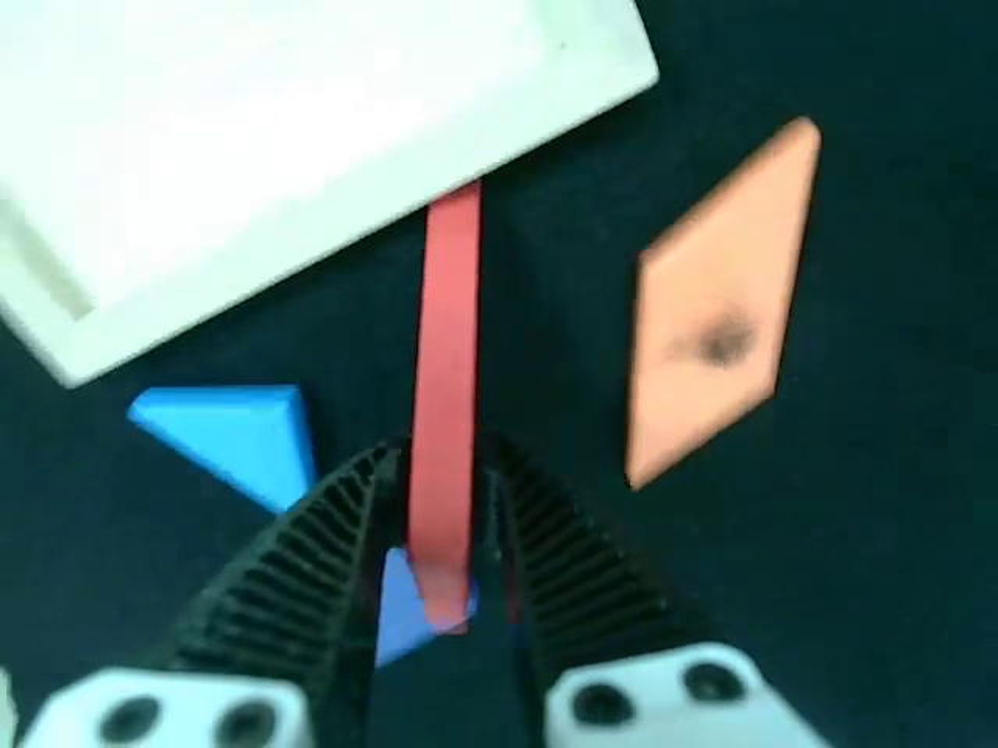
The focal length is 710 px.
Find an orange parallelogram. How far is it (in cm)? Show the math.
Location: (719, 320)
Endpoints: (636, 288), (788, 316)
Apparent span = √((788 − 636)² + (316 − 288)²) = 155 px
True span ≈ 3.3 cm
Depth = focal length × true span ÷ apparent span = 710 × 3.3 ÷ 155 = 15.1 cm
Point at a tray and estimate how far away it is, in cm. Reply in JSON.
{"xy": [591, 86], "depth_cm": 12.2}
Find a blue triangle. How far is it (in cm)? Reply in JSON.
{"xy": [233, 437], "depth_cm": 15.6}
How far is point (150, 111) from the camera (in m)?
0.130
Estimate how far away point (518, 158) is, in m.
0.134
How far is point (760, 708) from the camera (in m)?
0.073
